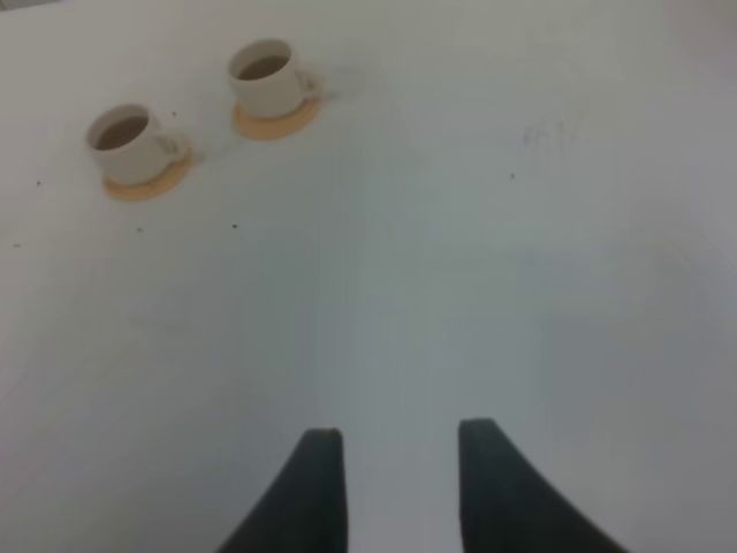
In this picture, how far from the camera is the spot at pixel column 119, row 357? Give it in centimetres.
Looks like 45.3 centimetres.
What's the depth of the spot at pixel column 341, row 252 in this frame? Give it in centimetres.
It's roughly 47.0 centimetres from the lens.
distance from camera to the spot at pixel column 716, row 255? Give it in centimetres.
Close to 40.9 centimetres.
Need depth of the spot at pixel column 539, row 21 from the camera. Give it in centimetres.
It's roughly 58.2 centimetres from the lens.
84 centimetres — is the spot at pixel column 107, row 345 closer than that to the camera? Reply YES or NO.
YES
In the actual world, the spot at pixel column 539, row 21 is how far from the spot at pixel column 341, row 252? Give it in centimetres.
Around 27.7 centimetres.
